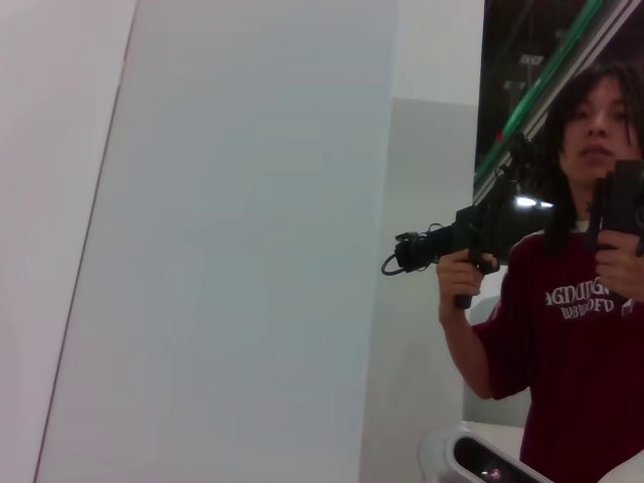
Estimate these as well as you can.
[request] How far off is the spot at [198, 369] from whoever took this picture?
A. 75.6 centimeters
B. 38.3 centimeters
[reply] A
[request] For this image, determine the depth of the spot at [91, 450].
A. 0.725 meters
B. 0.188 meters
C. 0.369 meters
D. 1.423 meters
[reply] A
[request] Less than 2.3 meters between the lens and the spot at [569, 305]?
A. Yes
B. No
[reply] A
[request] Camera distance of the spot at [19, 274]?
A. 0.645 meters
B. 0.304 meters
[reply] A
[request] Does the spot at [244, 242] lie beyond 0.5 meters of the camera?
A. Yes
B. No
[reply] A
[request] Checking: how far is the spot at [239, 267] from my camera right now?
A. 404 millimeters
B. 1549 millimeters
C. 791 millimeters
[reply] C
